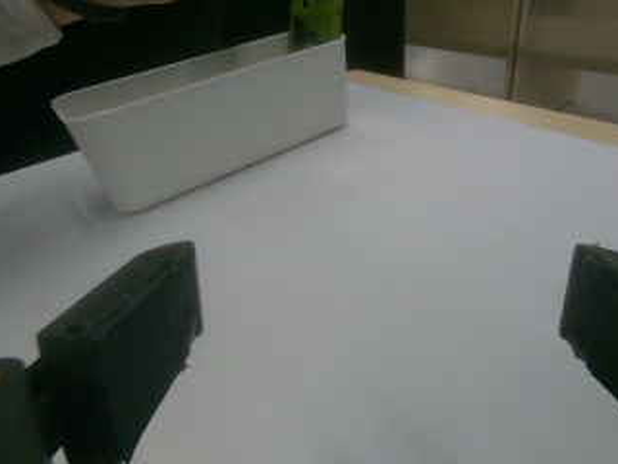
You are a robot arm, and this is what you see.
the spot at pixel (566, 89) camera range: 191.2 centimetres
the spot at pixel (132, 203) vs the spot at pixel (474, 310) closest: the spot at pixel (474, 310)
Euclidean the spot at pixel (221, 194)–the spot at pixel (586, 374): 31.4 centimetres
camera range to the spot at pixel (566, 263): 25.6 centimetres
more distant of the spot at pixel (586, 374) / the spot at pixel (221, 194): the spot at pixel (221, 194)
